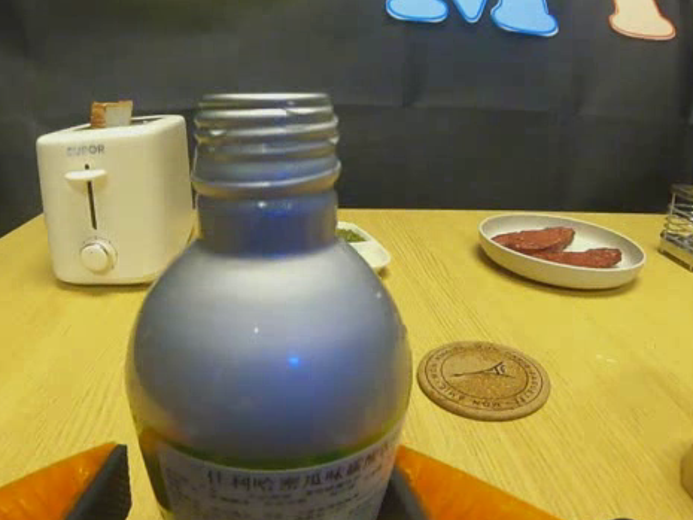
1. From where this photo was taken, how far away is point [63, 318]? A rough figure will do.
about 32 centimetres
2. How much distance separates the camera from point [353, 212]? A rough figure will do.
about 66 centimetres
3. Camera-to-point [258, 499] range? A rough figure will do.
about 9 centimetres
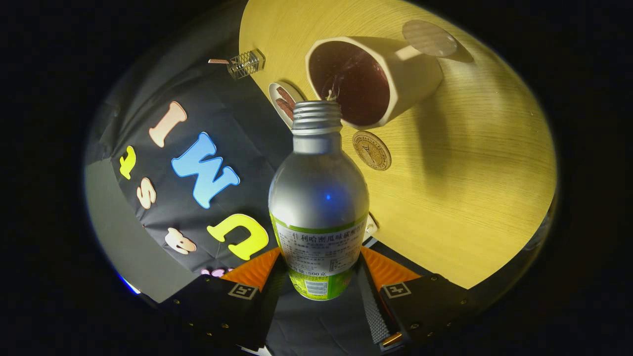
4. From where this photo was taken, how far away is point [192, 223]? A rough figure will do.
about 66 centimetres
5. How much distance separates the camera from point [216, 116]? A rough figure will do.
about 58 centimetres
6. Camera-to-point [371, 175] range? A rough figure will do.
about 40 centimetres
